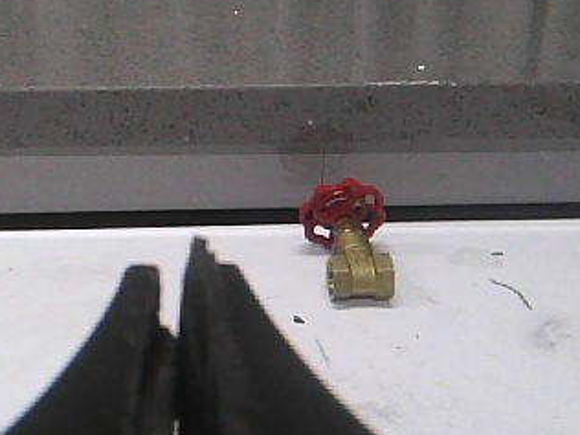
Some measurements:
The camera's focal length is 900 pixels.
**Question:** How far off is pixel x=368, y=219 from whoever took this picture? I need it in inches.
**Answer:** 21.8

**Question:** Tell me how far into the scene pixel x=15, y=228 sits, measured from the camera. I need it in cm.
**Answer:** 57.9

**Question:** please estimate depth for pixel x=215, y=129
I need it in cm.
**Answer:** 55.8

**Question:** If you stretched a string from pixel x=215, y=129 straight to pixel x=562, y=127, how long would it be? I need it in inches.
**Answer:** 8.5

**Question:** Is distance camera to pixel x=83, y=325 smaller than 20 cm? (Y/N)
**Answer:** N.

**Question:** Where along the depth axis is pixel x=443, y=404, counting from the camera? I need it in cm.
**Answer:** 43.6

